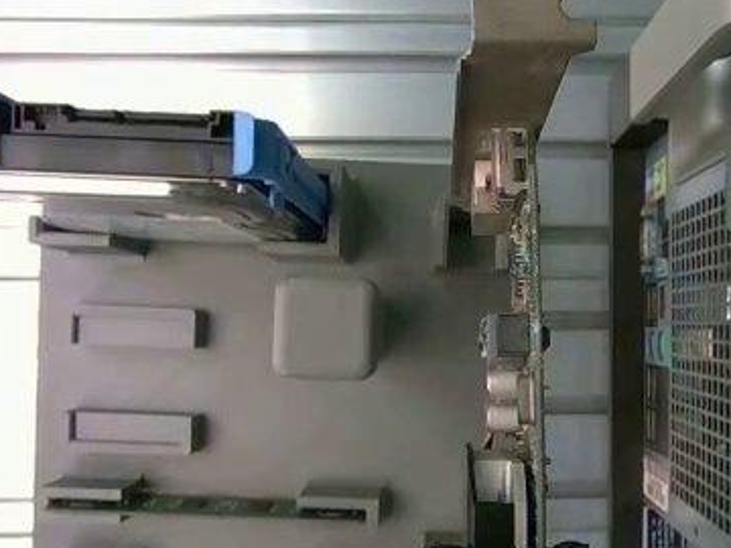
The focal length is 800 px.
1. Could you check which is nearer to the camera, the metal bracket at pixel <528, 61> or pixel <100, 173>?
The metal bracket at pixel <528, 61> is closer to the camera.
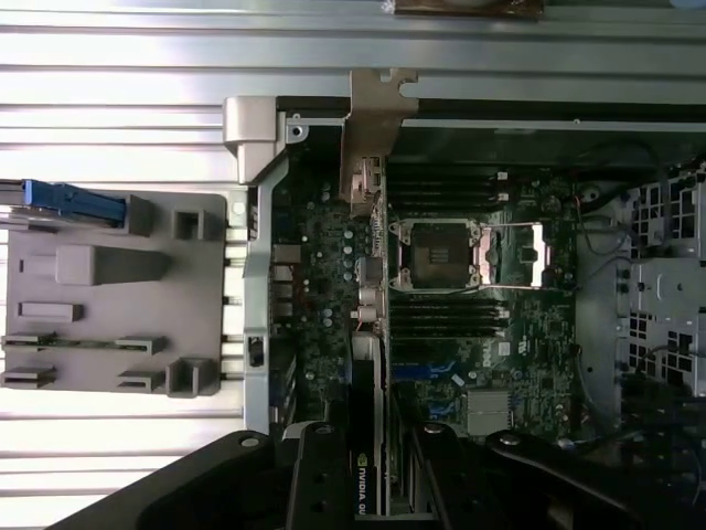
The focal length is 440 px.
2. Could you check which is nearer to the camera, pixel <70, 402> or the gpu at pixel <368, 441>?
The gpu at pixel <368, 441> is closer to the camera.
